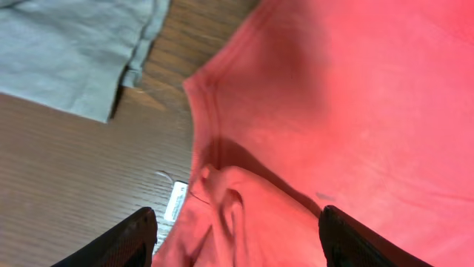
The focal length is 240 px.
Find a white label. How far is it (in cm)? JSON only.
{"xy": [180, 188], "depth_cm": 19.5}
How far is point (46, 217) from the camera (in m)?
0.18
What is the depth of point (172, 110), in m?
0.20
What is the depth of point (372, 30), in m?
0.21
